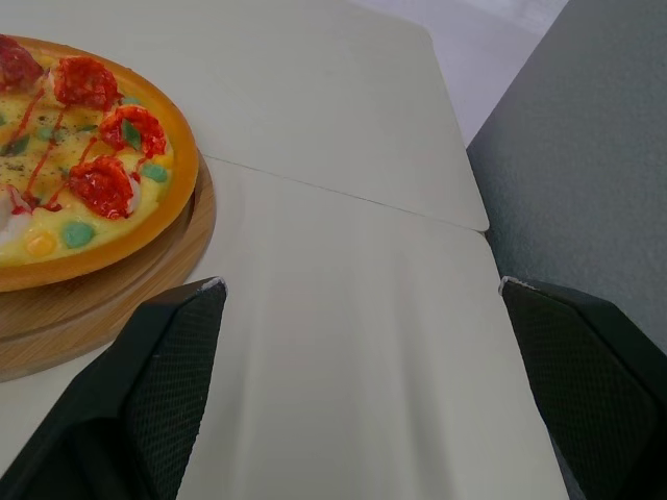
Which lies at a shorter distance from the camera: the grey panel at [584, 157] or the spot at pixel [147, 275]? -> the spot at pixel [147, 275]
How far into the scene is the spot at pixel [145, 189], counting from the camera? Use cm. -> 20 centimetres
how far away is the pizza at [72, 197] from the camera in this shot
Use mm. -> 179 millimetres
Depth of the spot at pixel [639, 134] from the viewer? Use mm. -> 244 millimetres
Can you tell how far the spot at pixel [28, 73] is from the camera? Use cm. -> 20 centimetres
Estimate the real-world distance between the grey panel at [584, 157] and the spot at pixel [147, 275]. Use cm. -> 29 centimetres
